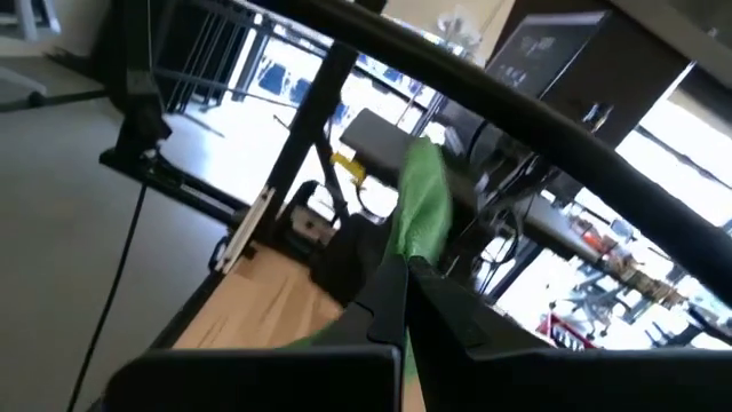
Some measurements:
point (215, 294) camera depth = 513 millimeters
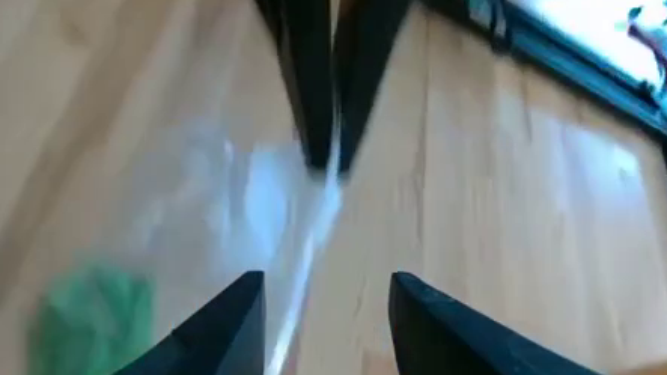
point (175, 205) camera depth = 286 millimeters
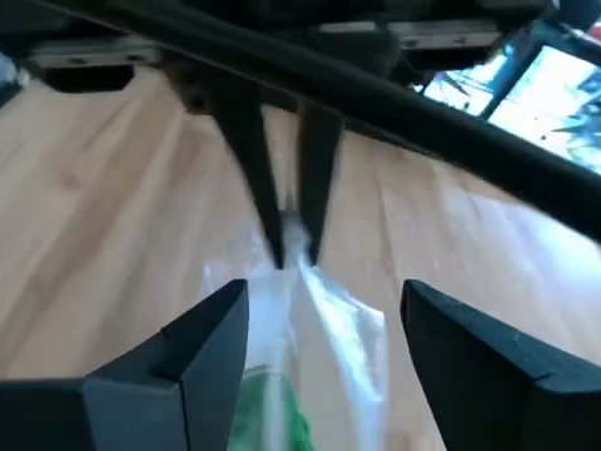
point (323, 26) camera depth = 122 millimeters
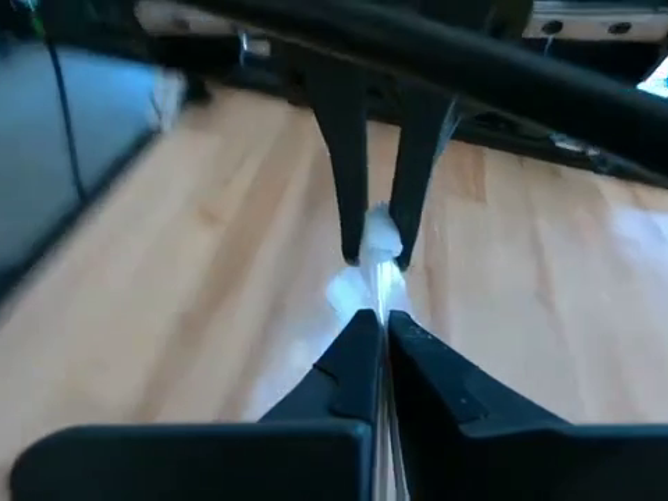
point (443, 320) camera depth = 318 millimeters
